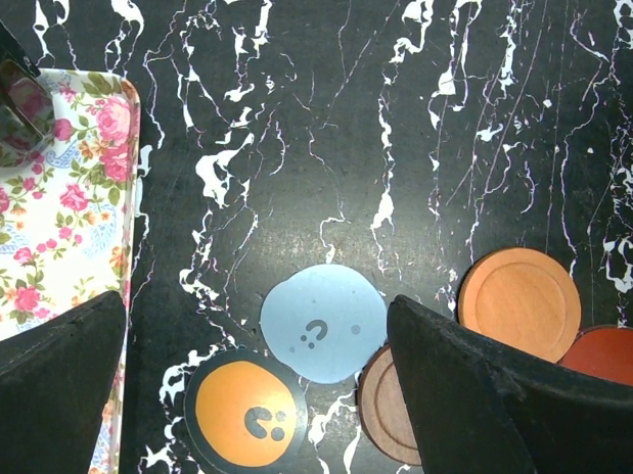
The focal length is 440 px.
**Question:** If we only count the gripper's forward direction, how far is the floral tray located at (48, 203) from the fingertips?
**Answer:** 13.8 centimetres

**Question:** Report the depth value at the yellow-orange coaster located at (246, 421).
**Answer:** 30.7 centimetres

**Question:** how far r the fingers from the light wooden coaster located at (517, 293)
**Answer:** 25.2 centimetres

**Question:** side-to-side offset of the yellow-orange coaster located at (246, 421) from fingertips
**Answer:** left by 0.8 centimetres

